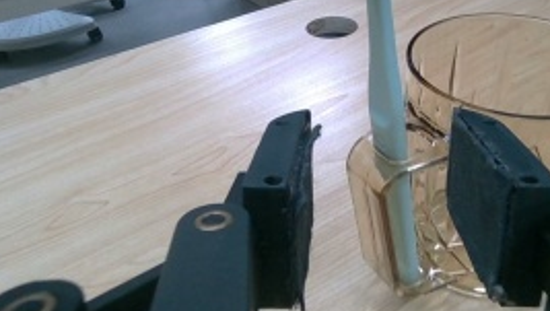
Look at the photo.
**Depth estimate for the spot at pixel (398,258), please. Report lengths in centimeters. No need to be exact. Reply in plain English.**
From where the picture was taken, the spot at pixel (398,258) is about 17 cm away.

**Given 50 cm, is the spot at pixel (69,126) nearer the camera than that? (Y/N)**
Y

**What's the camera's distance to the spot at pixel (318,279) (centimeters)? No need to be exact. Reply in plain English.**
The estimated depth of the spot at pixel (318,279) from the camera is 21 cm.

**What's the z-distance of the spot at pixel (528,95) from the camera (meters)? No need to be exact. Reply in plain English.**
The camera is separated from the spot at pixel (528,95) by 0.18 m.

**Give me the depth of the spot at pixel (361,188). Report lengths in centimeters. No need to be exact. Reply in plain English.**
The spot at pixel (361,188) is at a depth of 15 cm.

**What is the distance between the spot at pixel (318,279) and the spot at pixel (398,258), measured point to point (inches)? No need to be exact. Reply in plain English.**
In the real scene, the spot at pixel (318,279) and the spot at pixel (398,258) are separated by 2 in, point to point.

